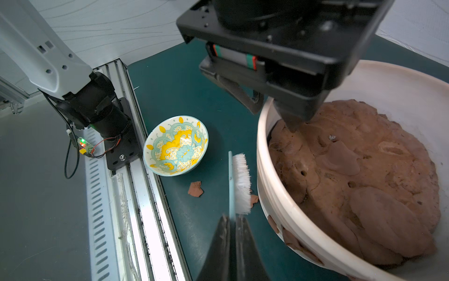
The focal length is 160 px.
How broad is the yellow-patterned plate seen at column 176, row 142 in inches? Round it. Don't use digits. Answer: five inches
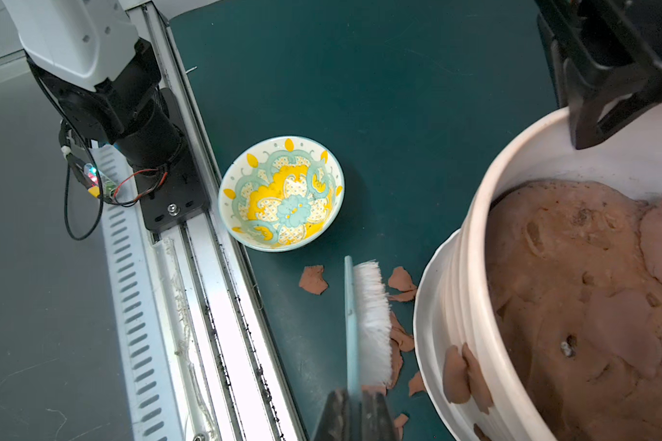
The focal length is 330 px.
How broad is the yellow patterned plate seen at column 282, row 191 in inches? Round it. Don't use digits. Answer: five inches
